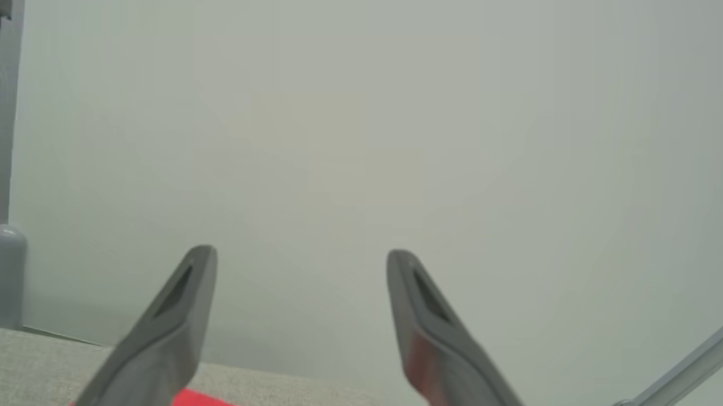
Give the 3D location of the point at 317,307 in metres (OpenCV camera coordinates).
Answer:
(-0.059, 0.139, 0.567)

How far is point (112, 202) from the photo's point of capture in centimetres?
44.0

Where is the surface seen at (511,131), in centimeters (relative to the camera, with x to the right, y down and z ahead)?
(15.7, -7.6, 49.2)

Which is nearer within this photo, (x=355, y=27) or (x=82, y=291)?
(x=355, y=27)

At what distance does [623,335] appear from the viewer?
27.87 inches

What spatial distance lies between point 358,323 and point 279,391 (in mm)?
297

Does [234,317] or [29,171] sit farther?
[234,317]

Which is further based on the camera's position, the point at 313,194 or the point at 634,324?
the point at 634,324

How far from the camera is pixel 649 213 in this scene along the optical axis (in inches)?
23.11

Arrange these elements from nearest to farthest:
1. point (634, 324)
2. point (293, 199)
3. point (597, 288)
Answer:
point (293, 199)
point (597, 288)
point (634, 324)

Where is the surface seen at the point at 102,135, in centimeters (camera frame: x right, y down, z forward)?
(-25.7, -6.8, 40.4)

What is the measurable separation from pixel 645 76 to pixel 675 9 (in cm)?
6.4

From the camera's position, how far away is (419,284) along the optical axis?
9.5 cm

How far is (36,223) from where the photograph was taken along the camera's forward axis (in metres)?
0.43

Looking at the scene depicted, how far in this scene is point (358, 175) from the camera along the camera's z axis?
0.48 m

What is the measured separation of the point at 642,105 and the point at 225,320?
548 millimetres

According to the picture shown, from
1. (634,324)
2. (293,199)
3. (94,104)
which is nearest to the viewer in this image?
(94,104)

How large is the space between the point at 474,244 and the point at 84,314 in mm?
507

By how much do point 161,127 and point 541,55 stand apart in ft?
1.25

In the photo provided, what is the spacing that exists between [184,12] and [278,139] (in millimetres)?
141

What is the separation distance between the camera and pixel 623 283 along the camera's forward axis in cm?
64.4

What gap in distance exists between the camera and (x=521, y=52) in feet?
1.48

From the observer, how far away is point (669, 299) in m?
0.68
